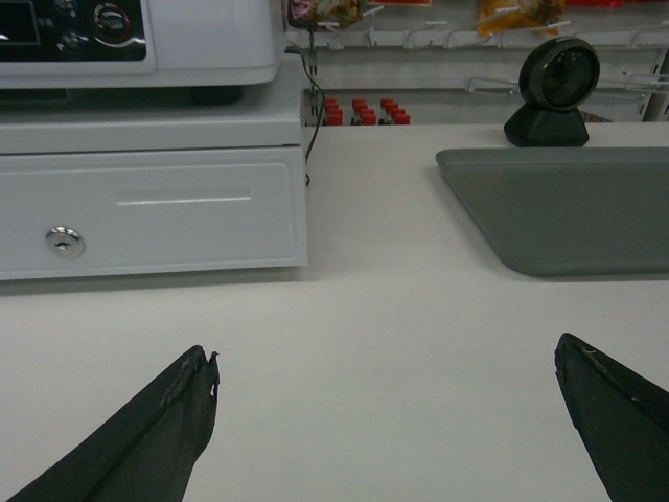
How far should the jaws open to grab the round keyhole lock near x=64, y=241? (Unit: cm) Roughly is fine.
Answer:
2cm
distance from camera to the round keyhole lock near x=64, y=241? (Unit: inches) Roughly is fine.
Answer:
10in
